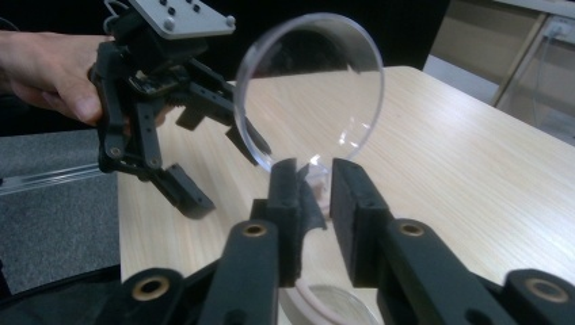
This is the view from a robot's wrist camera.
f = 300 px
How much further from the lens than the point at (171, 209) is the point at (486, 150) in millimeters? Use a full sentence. With the point at (171, 209) set to zero depth, the point at (486, 150) sits at 123 mm.
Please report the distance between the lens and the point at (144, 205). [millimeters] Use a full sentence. The distance between the lens and the point at (144, 205) is 275 mm.
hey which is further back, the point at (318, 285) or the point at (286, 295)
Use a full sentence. In terms of distance to the camera, between the point at (318, 285) and the point at (286, 295) the larger belongs to the point at (318, 285).
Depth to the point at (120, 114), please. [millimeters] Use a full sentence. The point at (120, 114) lies at roughly 180 mm from the camera.
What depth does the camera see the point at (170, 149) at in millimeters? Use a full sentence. The camera sees the point at (170, 149) at a depth of 343 mm.
